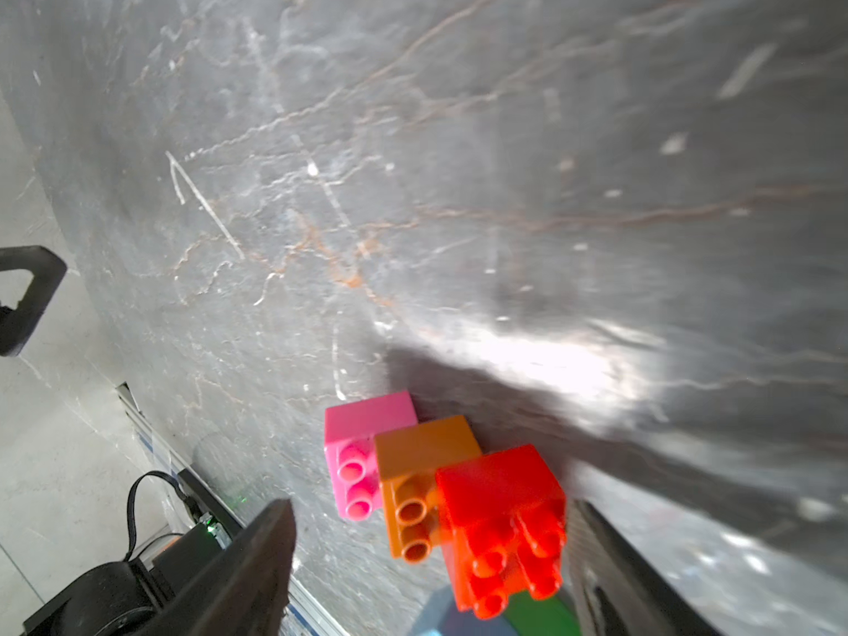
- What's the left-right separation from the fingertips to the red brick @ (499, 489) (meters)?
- 0.017 meters right.
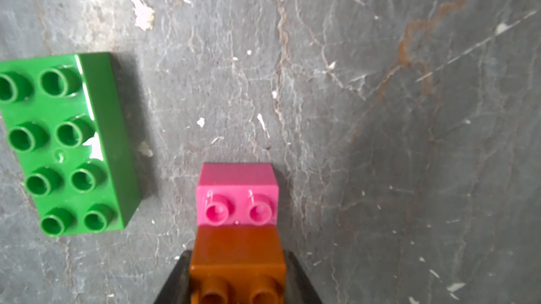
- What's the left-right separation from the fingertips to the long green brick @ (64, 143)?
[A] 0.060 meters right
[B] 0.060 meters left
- [B] 0.060 meters left
